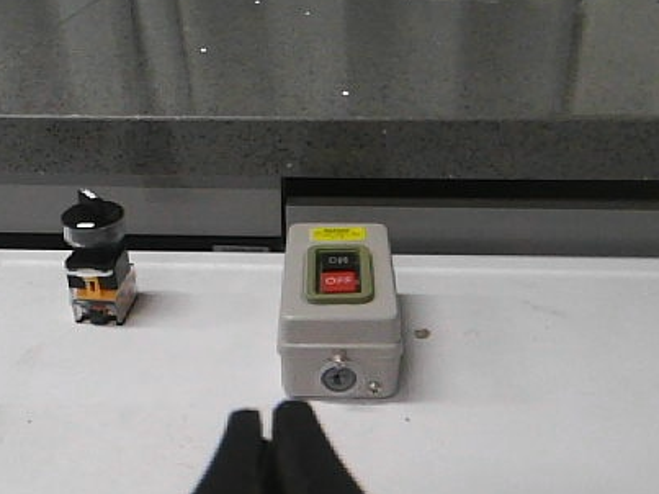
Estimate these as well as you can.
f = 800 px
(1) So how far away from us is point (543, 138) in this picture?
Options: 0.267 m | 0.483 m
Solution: 0.483 m
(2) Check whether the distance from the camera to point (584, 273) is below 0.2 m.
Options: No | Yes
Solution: No
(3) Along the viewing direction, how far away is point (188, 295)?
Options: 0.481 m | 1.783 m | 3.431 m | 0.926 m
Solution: 0.481 m
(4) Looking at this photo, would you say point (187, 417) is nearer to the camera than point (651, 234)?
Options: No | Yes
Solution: Yes
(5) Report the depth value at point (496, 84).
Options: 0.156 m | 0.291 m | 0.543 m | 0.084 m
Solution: 0.543 m
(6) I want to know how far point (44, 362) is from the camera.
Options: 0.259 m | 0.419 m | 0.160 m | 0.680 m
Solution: 0.419 m
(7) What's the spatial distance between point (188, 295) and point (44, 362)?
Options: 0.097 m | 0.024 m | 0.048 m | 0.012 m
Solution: 0.097 m
